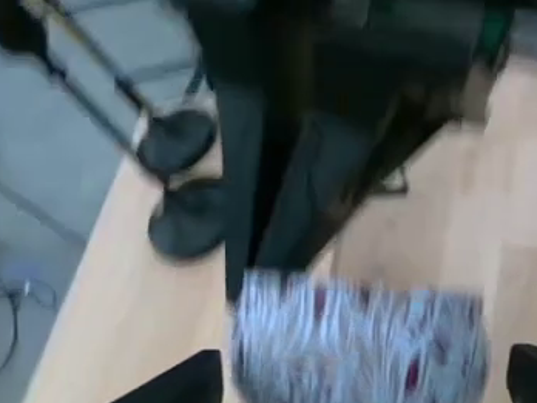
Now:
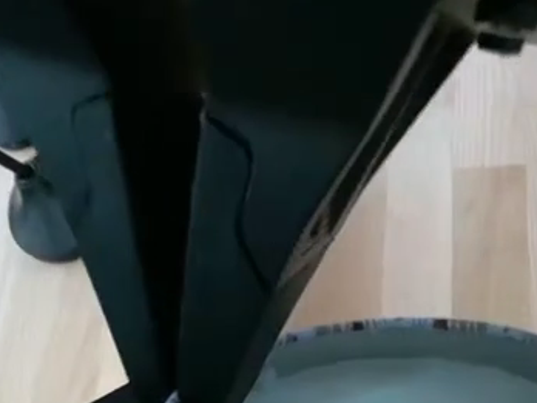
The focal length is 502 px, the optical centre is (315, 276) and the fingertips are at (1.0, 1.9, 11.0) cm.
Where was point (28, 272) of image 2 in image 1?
[153, 270]
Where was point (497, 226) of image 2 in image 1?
[536, 295]
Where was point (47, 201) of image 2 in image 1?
[181, 214]
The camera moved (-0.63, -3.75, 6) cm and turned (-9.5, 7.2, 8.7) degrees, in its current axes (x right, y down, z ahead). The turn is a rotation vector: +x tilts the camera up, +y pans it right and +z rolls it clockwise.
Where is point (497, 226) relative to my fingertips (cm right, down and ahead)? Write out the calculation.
Same point in image 1: (536, 295)
Lens distortion: small
Corrected for the turn = (536, 295) rotated by (9.5, -7.2, -8.7) degrees = (461, 185)
Shift in y = 185 - 226 = -41 px
Pixels from centre = 185 - 276 = -91 px
Depth = (focal length × move down - pixels from centre × move ahead) / shift = (502 × (-3.75) - (-91) × 6) / (-41) = (-1882.5 - (-546)) / (-41) = -1336.5 / (-41) = 32.6 cm
Right of the camera = (x - centre x) × depth / focal length = (497 - 315) × 32.6 / 502 = 11.8 cm
Down from the camera = (y - centre y) × depth / focal length = (226 - 276) × 32.6 / 502 = -3.2 cm
Offset = (right, down, depth) - fingertips = (11.8, -3.2, 32.6) - (1.0, 1.9, 11.0) = (10.8, -5.1, 21.6) cm
Would closing now pinch that exact spot? no
